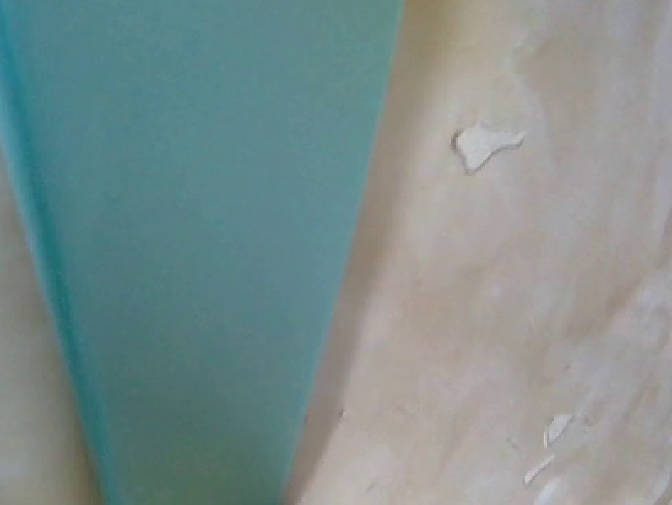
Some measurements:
Checking: how far is the point at (428, 48) from the point at (627, 497), in cm?
Approximately 15.0 cm

How far is the point at (627, 497) from where the picture was taken, in cm?
Approximately 18.3 cm

distance camera the point at (81, 227)
Answer in cm.
Approximately 6.3 cm

If I'm looking through this camera, how far away is the point at (343, 16), in cm?
Approximately 7.6 cm

distance the point at (292, 421) and the point at (127, 470)
Answer in cm.
Approximately 2.3 cm

